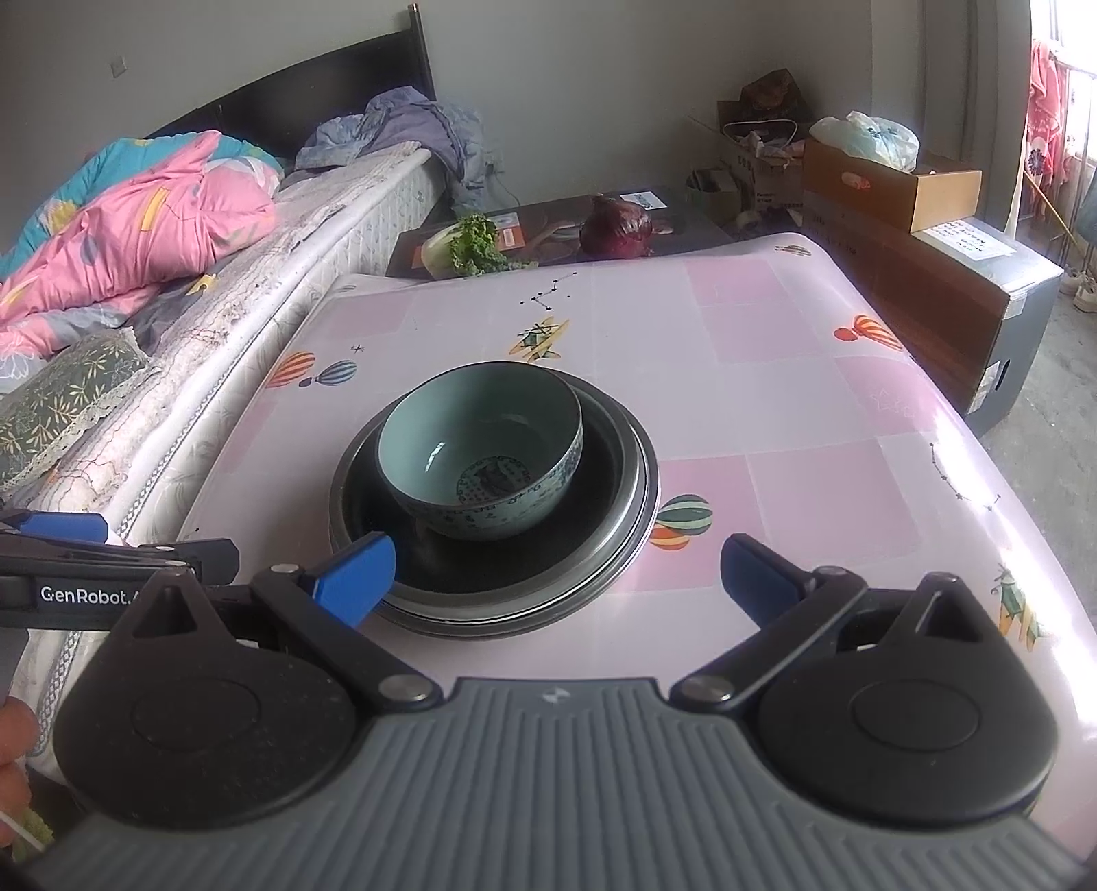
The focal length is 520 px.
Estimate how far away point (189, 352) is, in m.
0.48
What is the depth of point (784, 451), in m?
0.33
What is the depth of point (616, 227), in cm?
64.3
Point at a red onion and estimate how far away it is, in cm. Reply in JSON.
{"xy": [615, 230], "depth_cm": 64.3}
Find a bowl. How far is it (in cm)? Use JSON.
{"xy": [478, 453], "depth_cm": 32.6}
